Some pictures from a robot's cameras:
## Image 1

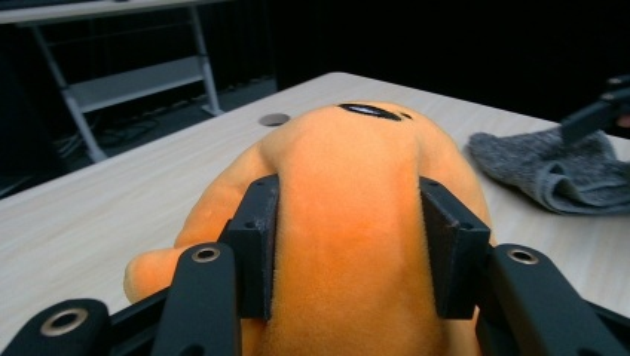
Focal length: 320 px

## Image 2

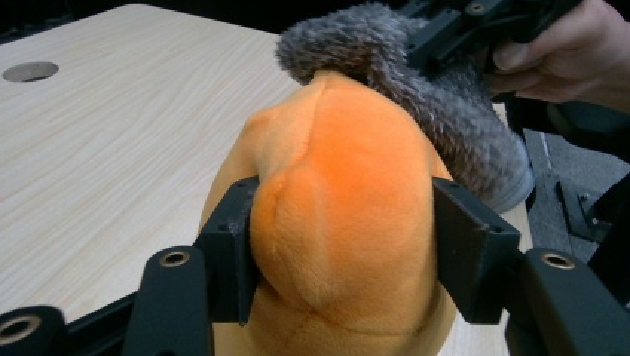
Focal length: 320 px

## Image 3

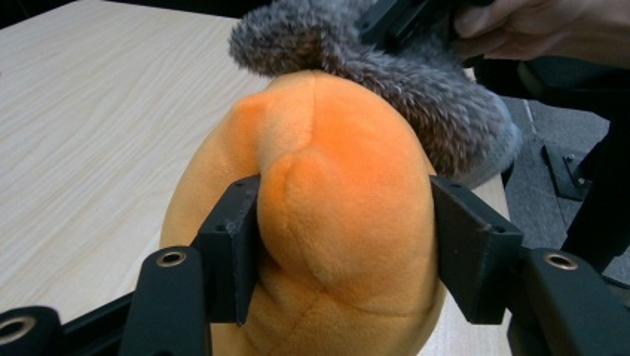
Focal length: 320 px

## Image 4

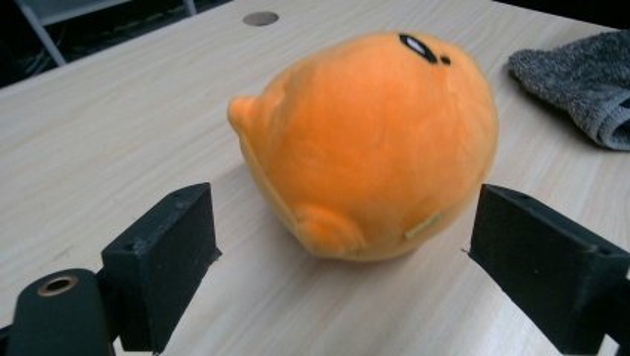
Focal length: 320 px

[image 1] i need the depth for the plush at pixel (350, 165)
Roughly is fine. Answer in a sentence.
I'd say 0.09m.

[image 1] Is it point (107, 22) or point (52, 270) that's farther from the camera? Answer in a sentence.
Point (107, 22) is deeper.

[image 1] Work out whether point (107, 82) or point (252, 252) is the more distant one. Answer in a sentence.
It's point (107, 82).

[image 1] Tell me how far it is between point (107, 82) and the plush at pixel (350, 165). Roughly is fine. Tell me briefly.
Roughly 2.10m.

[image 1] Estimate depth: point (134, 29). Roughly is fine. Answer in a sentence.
The depth is 1.85m.

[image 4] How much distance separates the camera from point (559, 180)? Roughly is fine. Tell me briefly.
0.24m from the camera.

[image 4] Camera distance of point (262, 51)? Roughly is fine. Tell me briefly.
0.38m or so.

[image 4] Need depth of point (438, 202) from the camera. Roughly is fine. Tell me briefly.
0.13m from the camera.

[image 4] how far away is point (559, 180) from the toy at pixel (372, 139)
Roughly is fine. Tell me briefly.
About 0.20m.

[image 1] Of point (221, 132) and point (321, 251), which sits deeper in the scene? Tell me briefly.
Point (221, 132), by depth.

